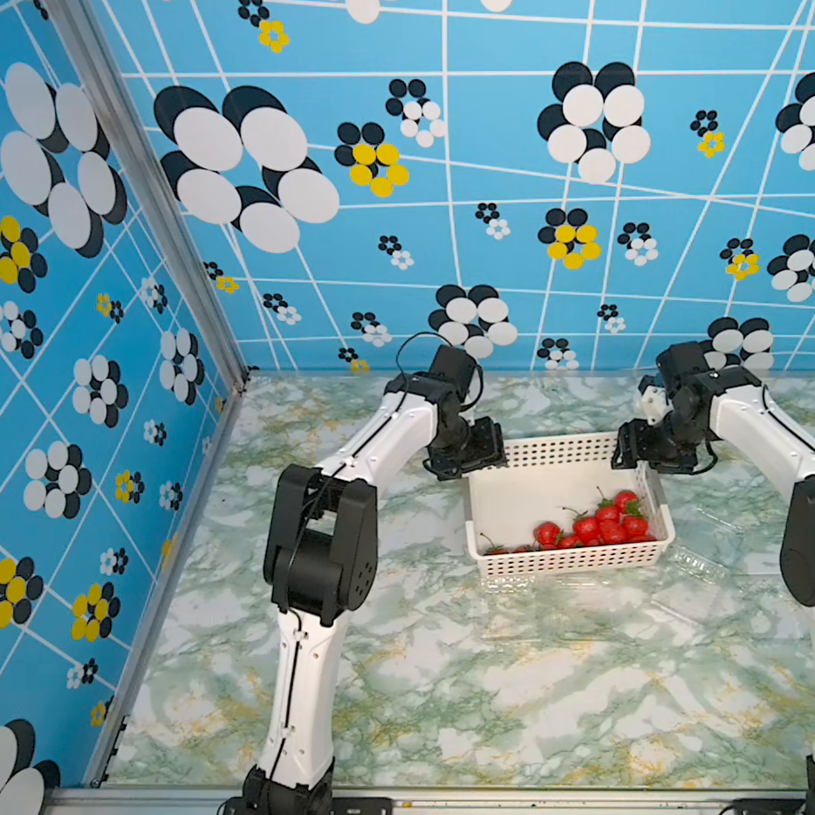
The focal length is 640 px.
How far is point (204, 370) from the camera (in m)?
1.164
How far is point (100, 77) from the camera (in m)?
0.820
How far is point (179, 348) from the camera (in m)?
1.075
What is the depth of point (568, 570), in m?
0.948
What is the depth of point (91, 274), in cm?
85.0
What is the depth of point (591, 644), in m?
0.900
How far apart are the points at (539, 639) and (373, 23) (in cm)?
83.8
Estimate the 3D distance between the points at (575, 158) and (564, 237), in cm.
13.7
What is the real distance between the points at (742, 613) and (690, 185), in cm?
64.2
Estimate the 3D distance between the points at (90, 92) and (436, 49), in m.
0.451
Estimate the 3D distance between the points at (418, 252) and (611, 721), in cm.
77.1
